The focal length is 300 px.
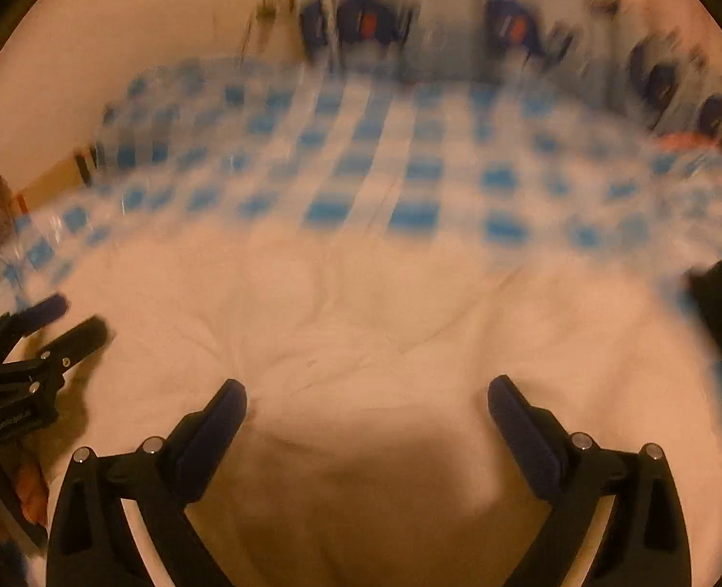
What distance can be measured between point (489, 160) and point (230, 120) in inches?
19.38

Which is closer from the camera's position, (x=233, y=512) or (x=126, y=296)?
(x=233, y=512)

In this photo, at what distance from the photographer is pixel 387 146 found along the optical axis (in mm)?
450

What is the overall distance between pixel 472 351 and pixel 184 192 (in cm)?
51.1

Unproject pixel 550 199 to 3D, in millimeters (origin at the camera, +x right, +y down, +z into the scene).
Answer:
(256, -129, 328)

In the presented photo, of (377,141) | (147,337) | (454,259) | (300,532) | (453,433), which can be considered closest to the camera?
(300,532)

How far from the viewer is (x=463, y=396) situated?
15.4 centimetres

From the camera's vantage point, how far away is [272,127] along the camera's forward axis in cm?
51.3

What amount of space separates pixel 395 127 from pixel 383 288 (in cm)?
38.5

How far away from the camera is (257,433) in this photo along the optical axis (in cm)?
14.6

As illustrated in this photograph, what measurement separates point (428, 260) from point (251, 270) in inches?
6.29

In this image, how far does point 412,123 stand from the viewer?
470mm

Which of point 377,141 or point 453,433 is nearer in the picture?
point 453,433

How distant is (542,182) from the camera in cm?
34.9

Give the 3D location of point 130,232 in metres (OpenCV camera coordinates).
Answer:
(-0.394, -0.104, 0.384)

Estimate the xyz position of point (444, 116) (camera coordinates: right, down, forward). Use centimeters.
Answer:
(15.1, -32.8, 46.1)

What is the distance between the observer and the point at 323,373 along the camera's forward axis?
0.18 meters

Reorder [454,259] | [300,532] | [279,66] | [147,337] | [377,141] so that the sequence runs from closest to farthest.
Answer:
[300,532] < [147,337] < [454,259] < [377,141] < [279,66]

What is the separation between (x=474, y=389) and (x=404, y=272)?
118 millimetres

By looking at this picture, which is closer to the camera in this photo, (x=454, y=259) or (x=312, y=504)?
(x=312, y=504)

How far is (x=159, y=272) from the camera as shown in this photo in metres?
0.26

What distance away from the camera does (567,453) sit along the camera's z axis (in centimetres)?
6.0

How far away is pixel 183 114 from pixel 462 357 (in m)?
0.67
